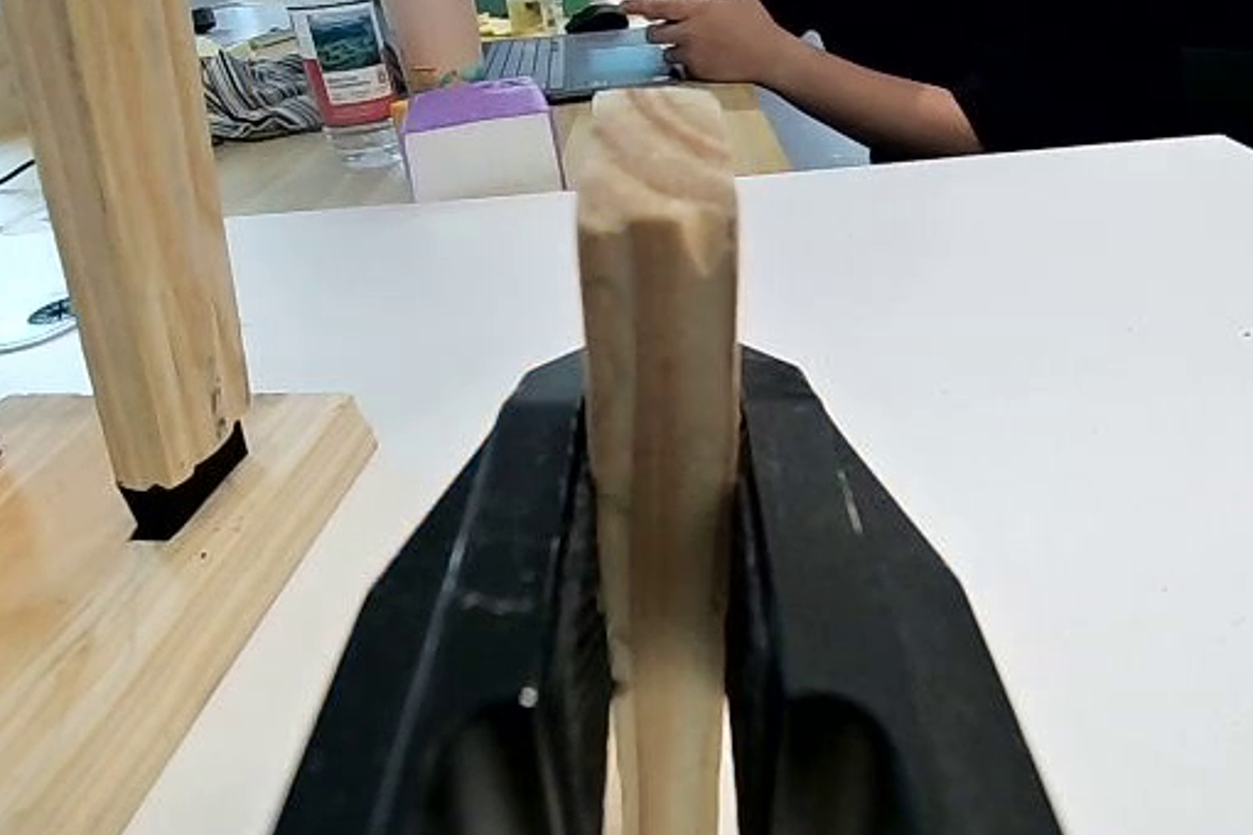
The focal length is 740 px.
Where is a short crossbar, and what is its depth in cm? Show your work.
Pixel: (657, 367)
Endpoints: (598, 498), (730, 496)
Span in pixels = √((730 - 598)² + (498 - 496)²) = 132 px
Physical span ≈ 1.2 cm
Distance from the camera = focal length × physical span / span in pixels = 740 × 1.2 / 132 = 6.7 cm
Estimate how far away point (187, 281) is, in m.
0.203
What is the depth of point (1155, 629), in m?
0.191
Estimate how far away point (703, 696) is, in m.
0.079
